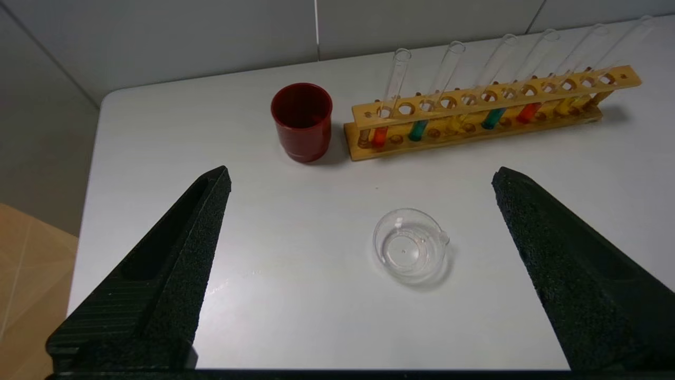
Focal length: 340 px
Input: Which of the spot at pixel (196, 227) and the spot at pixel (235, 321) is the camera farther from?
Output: The spot at pixel (235, 321)
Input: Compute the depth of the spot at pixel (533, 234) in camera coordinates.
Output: 3.9 inches
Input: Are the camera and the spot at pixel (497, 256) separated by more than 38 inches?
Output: No
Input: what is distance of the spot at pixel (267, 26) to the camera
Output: 21.2 inches
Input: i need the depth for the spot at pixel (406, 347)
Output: 15.6 inches
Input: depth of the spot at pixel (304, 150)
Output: 18.7 inches
